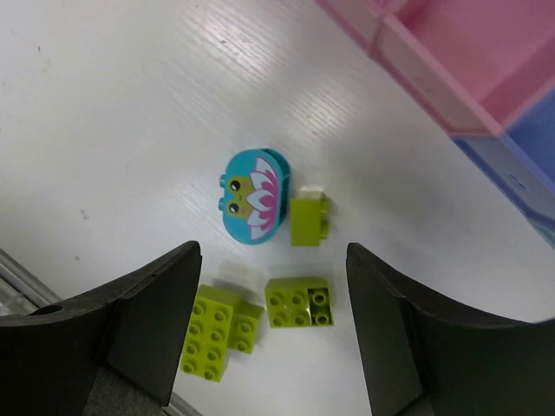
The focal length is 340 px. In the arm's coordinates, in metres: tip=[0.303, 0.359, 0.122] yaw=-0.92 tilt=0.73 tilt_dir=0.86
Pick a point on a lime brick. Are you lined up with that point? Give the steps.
Lime brick: pixel (297, 301)
Going straight down, the gripper lands at: (297, 218)
Offset right in the image ≈ -0.001 m
Offset up in the image ≈ -0.064 m
Image right, in the arm's axes = (cos(yaw), sin(yaw)) = (cos(-0.92), sin(-0.92)) = (0.606, -0.796)
Image up, in the arm's axes = (-sin(yaw), cos(yaw)) = (0.796, 0.606)
Move = offset right · image right + offset up · image up = -0.001 · (0.606, -0.796) + (-0.064) · (0.796, 0.606) = (-0.052, -0.038) m
New position = tip + move = (0.303, 0.359) + (-0.052, -0.038) = (0.251, 0.321) m
Distance to move = √((-0.052)² + (-0.038)²) = 0.064 m
Lined up (within 0.02 m)? 0.064 ≥ 0.02, so no
